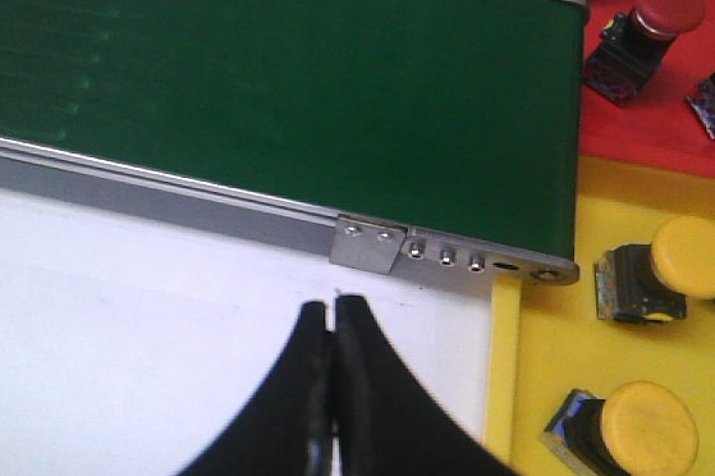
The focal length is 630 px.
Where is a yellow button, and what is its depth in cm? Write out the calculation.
Location: (649, 428)
Endpoints: (618, 463), (681, 400)
Size in pixels = √((681 - 618)² + (463 - 400)²) = 89 px
Real size ≈ 3.7 cm
Depth = focal length · real size / size in pixels = 630 · 3.7 / 89 = 26.2 cm
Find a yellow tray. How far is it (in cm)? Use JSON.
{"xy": [569, 349], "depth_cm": 33.9}
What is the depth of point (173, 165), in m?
0.29
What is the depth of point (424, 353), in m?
0.34
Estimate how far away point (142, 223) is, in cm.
35.5
